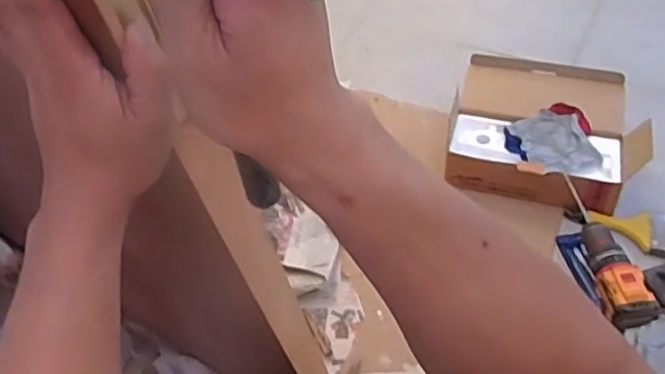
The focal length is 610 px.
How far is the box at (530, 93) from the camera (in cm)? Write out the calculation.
Endpoints: (450, 122), (653, 150)
Actual span: about 43.0 cm
Span in the image = sqrt((653 - 450)^2 + (150 - 122)^2) = 205 px
Distance = focal length * actual span / span in the image = 610 * 43.0 / 205 = 128.0 cm
